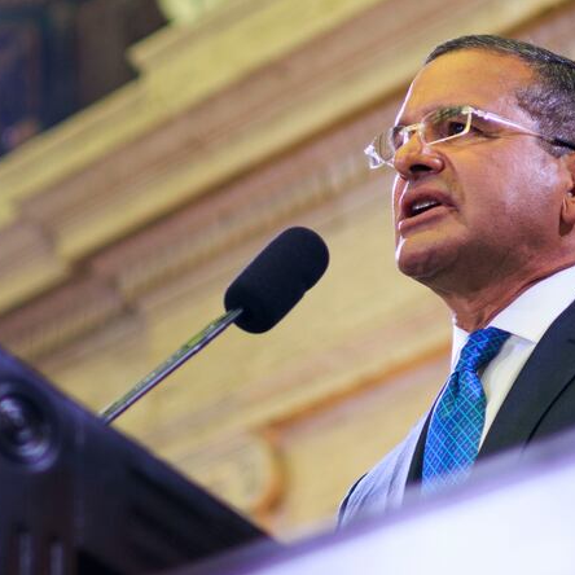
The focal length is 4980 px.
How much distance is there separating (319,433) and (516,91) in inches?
225

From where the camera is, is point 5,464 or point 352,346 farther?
point 352,346

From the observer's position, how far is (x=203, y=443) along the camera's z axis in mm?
12317

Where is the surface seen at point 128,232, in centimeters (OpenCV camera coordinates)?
(-42, -14, 1304)

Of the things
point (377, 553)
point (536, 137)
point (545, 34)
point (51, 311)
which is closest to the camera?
point (377, 553)

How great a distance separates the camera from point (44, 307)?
45.3 feet

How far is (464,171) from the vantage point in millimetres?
6080

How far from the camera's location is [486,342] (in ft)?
18.2

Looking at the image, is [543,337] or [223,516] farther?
[543,337]

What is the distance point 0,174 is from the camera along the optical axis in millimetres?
14170

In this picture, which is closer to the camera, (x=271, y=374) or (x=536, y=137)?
(x=536, y=137)

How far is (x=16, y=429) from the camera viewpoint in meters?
2.85

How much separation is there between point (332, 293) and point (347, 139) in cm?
42

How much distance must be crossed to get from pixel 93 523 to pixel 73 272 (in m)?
10.6

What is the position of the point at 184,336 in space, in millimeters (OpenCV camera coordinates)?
(-266, 125, 12859)

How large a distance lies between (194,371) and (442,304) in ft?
6.03

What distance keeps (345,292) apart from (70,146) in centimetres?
195

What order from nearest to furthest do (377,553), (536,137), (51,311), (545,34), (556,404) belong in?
(377,553)
(556,404)
(536,137)
(545,34)
(51,311)

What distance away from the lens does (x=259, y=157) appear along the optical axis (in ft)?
40.5

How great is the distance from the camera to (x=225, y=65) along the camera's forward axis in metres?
12.6

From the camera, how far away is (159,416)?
12.6m

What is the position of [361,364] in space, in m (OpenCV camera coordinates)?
(0.17, 0.18, 11.55)

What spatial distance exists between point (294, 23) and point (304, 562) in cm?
1030
